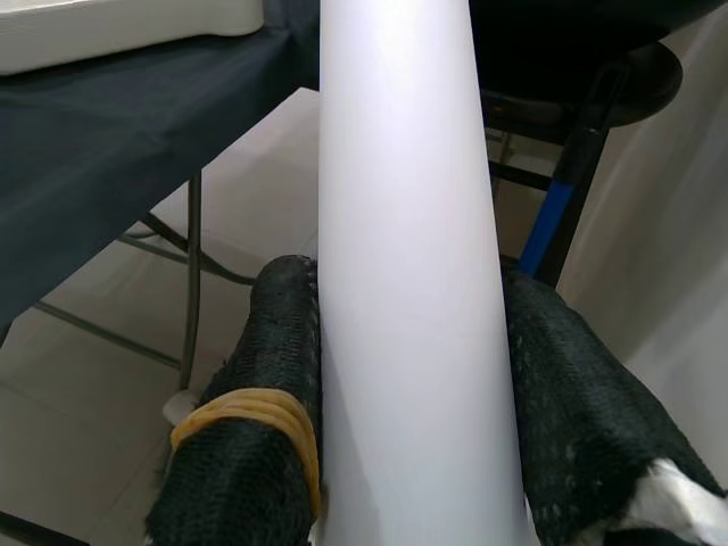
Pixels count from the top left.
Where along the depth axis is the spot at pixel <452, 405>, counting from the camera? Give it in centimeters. 6.8 cm
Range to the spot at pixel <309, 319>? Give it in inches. 2.9 in
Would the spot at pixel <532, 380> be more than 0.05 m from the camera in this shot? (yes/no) Yes
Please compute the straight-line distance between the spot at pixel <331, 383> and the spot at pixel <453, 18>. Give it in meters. 0.076 m
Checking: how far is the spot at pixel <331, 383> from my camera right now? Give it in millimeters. 74 mm
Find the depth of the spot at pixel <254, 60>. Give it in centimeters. 39.0 cm
